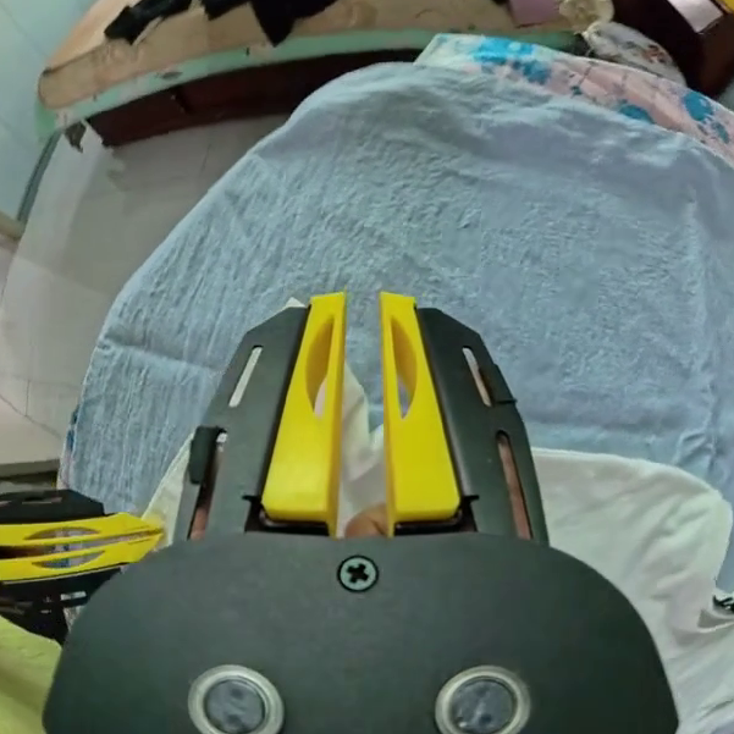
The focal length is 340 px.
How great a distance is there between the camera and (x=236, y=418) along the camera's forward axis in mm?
78

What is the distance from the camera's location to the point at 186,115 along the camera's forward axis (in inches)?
43.65

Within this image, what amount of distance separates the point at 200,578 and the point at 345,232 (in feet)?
0.752

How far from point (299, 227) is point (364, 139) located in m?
0.089

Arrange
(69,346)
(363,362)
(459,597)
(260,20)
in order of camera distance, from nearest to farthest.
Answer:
(459,597) < (363,362) < (260,20) < (69,346)

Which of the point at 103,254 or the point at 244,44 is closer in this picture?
the point at 244,44

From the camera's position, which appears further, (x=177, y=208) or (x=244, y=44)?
(x=177, y=208)

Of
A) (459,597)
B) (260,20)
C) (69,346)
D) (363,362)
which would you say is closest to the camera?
(459,597)

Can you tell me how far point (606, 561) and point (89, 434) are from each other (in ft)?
1.324

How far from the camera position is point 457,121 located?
0.222 metres

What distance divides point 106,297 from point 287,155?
1.367 metres

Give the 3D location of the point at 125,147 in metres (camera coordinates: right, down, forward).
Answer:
(-1.261, -1.081, 1.243)

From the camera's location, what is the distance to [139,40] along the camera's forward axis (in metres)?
0.656

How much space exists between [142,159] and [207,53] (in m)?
0.725

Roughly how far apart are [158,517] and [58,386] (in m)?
1.512

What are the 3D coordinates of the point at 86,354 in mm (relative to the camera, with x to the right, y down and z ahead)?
(-1154, -8, 1125)

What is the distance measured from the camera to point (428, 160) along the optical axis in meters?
0.227

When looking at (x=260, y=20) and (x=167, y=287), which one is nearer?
(x=167, y=287)

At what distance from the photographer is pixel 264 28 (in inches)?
26.69

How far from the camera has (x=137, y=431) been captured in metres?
0.224

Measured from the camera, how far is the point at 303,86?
3.282ft

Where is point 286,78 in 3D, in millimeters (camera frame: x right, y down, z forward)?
(-304, -1061, 958)

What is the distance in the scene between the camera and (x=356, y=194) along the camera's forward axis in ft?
0.772
